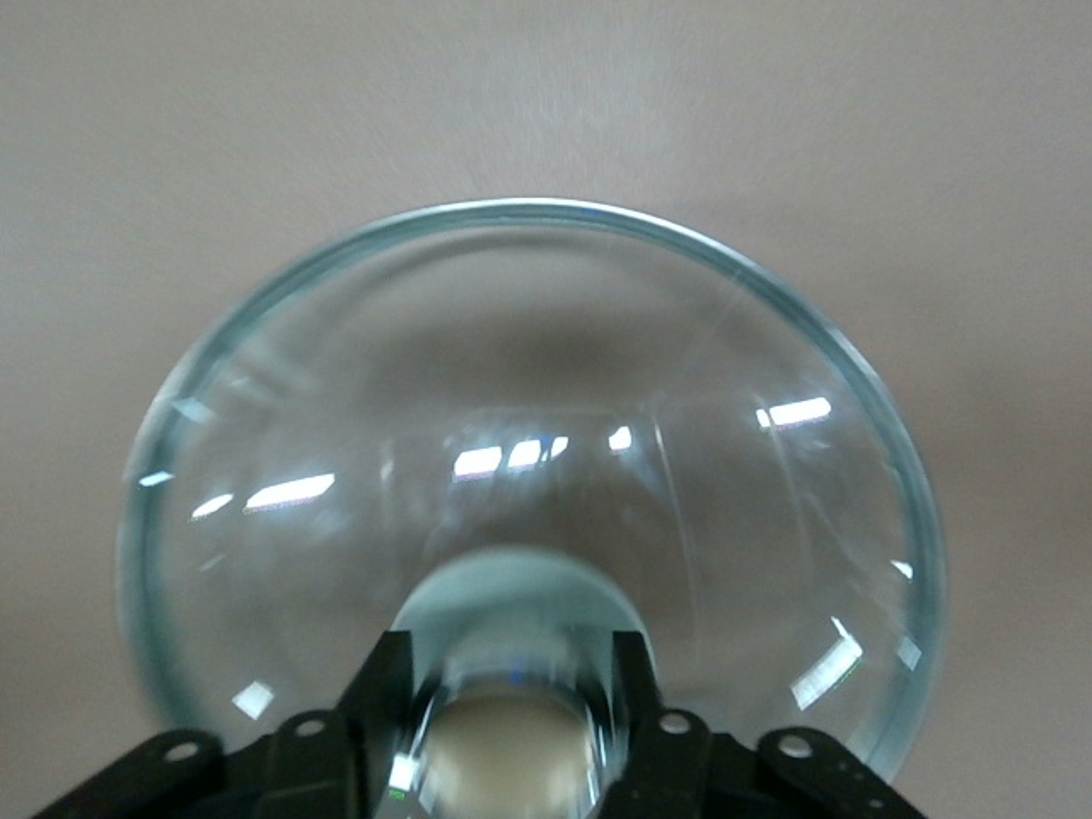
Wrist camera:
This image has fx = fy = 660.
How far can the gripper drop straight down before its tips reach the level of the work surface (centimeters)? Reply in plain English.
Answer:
The fingertips are 8.1 cm off the work surface.
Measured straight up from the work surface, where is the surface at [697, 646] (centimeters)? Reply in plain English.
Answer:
Relative to the work surface, the height of the surface at [697, 646] is 1.9 cm.
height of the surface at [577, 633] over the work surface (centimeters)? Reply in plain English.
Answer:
The surface at [577, 633] is 9.7 cm above the work surface.
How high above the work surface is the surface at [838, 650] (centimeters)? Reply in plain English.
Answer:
Relative to the work surface, the height of the surface at [838, 650] is 1.7 cm.
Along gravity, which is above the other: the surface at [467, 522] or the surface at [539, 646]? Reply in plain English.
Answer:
The one that's higher is the surface at [539, 646].
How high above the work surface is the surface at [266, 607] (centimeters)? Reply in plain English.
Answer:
Relative to the work surface, the height of the surface at [266, 607] is 1.7 cm.
